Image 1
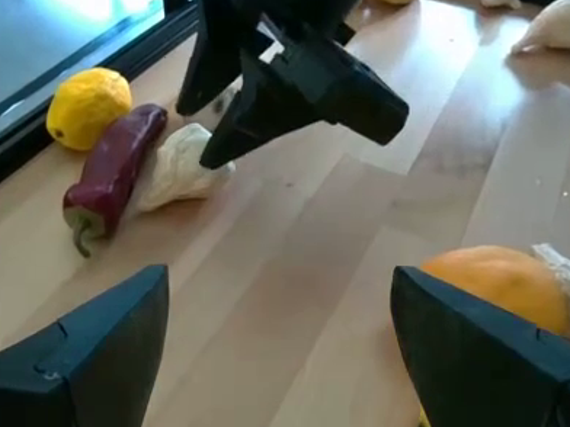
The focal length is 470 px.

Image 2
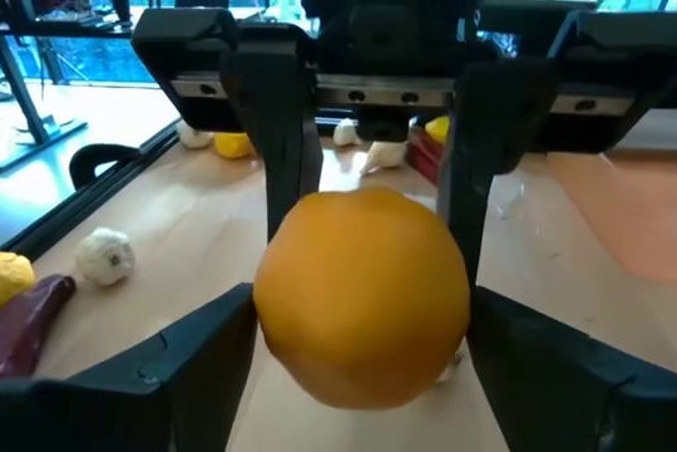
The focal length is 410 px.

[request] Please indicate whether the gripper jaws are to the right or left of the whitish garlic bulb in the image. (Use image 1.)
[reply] Left.
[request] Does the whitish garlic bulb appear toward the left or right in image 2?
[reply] Left.
